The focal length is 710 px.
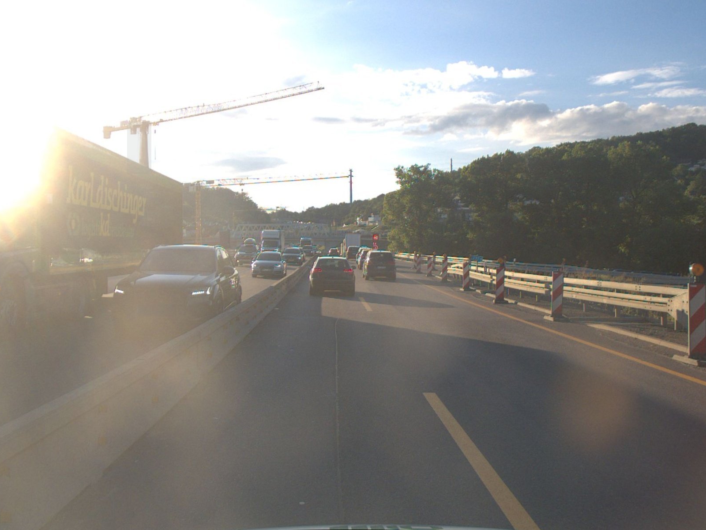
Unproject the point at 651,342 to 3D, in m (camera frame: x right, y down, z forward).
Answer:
(5.58, 1.38, 13.35)

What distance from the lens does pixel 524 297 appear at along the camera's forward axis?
26.5 m

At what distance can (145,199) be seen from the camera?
21.5 metres

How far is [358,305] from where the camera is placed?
22.1m

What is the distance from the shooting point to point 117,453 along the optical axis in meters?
5.21

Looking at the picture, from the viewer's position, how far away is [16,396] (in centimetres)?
782

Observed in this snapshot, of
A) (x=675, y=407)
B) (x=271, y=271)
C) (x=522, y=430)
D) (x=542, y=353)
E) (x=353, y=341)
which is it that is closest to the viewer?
(x=522, y=430)

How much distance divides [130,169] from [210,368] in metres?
12.1

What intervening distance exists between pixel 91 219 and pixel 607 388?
40.3 feet

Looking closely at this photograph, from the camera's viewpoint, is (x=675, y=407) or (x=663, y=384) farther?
(x=663, y=384)

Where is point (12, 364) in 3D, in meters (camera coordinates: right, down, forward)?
(-4.79, 1.34, 9.99)

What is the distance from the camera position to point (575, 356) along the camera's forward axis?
11.5 metres

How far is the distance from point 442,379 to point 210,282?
634 cm

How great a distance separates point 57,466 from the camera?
4.24 meters

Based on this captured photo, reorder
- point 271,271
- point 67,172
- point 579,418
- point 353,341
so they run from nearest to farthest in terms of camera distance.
1. point 579,418
2. point 353,341
3. point 67,172
4. point 271,271

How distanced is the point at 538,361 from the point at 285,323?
23.5ft

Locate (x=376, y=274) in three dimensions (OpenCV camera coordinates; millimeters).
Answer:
(1298, 534, 39899)

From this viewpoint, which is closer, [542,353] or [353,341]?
[542,353]

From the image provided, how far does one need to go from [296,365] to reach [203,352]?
161cm

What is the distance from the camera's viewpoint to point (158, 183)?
2323 centimetres

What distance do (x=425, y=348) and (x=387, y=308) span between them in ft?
29.5

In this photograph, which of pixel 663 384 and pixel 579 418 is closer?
pixel 579 418

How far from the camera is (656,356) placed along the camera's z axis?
11626 millimetres
